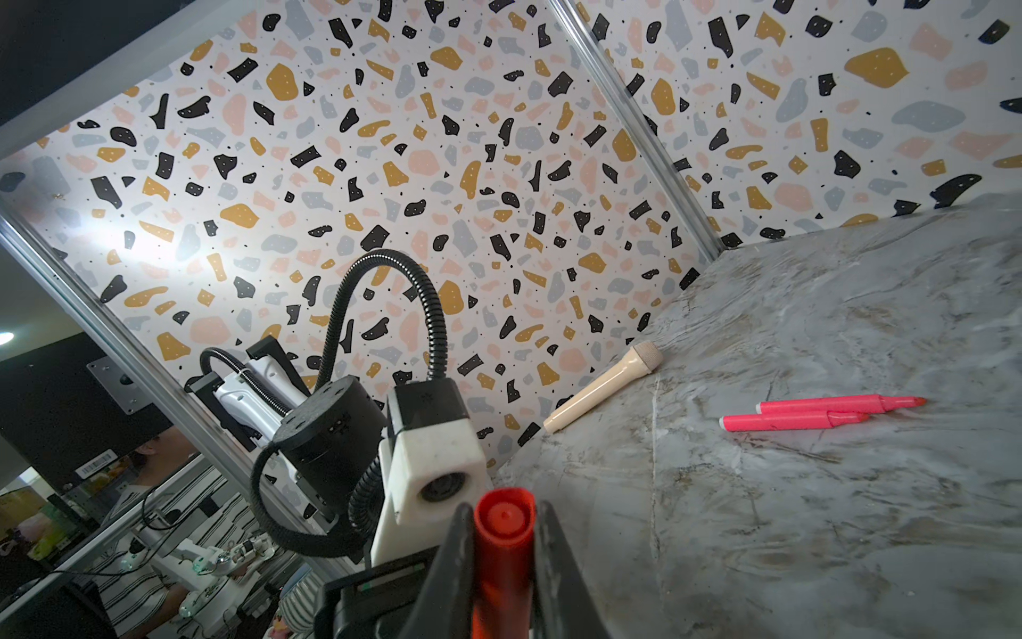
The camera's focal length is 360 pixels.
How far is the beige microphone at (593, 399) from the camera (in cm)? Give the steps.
Physical span ≈ 22.3 cm
Edges: (554, 432), (655, 347)
Apparent span = √((655 - 554)² + (432 - 347)²) = 132 px
Depth = focal length × physical span / apparent span = 360 × 22.3 / 132 = 60.8 cm
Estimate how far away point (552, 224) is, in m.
0.78
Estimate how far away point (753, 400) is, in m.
0.41
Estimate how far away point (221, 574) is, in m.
1.07
